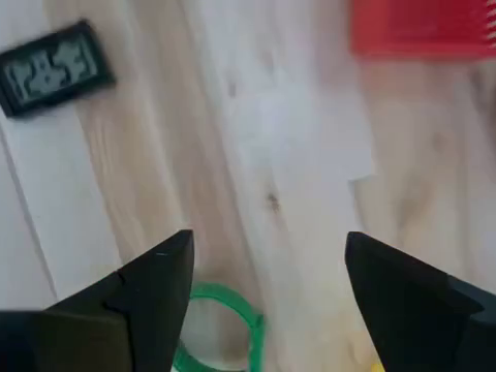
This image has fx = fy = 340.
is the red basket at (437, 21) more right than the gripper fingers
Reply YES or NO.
YES.
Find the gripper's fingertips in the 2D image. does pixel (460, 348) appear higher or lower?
Pixel (460, 348) is lower in the 2D image.
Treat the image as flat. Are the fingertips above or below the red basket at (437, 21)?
The fingertips appear below the red basket at (437, 21) in the image.
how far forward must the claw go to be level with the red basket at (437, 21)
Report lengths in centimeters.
13.7 centimeters from the fingertips.
